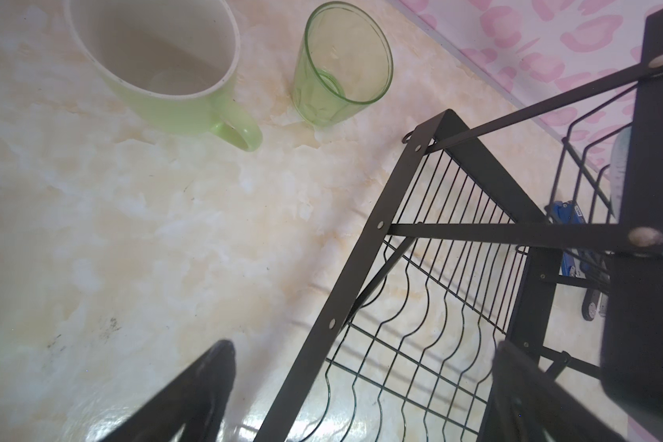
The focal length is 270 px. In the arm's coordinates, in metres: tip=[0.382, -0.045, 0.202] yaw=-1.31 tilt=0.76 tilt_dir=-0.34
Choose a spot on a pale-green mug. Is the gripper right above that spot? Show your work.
Pale-green mug: at (150, 21)
Going straight down, the gripper lands at: (265, 285)
Gap right in the picture ≈ -0.097 m
Gap up in the picture ≈ 0.186 m
Picture right, in the arm's axes = (cos(yaw), sin(yaw)) = (cos(-1.31), sin(-1.31)) = (0.258, -0.966)
Picture up, in the arm's axes = (-sin(yaw), cos(yaw)) = (0.966, 0.258)
Move = gap right · picture right + gap up · picture up = -0.097 · (0.258, -0.966) + 0.186 · (0.966, 0.258) = (0.155, 0.142) m
New position = tip + move = (0.382, -0.045) + (0.155, 0.142) = (0.537, 0.097) m
Length of the move = √(0.155² + 0.142²) = 0.210 m
Lined up (within 0.02 m)? 0.210 ≥ 0.02, so no
